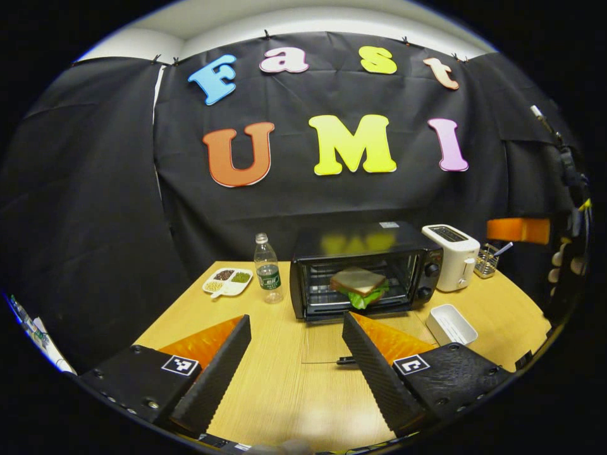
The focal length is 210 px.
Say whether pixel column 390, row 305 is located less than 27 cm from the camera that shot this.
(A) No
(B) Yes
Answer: A
